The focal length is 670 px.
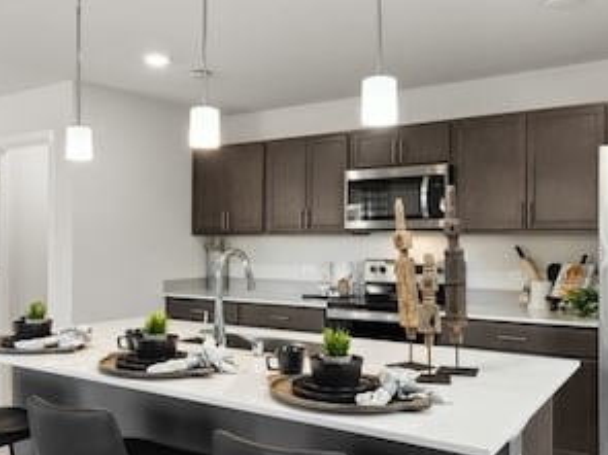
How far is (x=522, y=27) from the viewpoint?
3.43 metres

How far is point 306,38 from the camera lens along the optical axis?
11.8 feet

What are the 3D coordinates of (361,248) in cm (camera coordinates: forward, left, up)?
(503, -43, -16)

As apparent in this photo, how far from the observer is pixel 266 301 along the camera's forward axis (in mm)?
4658

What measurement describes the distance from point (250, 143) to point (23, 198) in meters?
1.99

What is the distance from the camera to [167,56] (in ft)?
12.9

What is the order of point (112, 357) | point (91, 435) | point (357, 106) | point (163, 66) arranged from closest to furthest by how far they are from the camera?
point (91, 435) → point (112, 357) → point (163, 66) → point (357, 106)

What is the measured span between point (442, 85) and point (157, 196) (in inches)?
88.2

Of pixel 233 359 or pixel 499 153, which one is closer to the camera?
pixel 233 359

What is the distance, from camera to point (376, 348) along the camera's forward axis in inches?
103

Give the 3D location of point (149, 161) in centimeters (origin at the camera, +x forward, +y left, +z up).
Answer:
(504, 117, 49)

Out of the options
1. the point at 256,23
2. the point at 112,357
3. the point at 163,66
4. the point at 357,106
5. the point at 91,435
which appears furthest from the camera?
the point at 357,106

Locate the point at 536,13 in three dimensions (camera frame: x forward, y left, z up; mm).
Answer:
(3218, -1096, 1010)

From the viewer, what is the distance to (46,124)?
463 cm

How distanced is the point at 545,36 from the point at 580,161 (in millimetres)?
790

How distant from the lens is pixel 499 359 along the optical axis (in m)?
2.34

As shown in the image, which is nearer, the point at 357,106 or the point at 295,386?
the point at 295,386

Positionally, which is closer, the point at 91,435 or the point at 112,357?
the point at 91,435

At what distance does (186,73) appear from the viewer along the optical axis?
432 centimetres

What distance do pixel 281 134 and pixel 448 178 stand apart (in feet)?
5.38

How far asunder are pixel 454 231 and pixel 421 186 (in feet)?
7.73

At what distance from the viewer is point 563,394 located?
364 centimetres

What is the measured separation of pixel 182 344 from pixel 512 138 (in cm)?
253
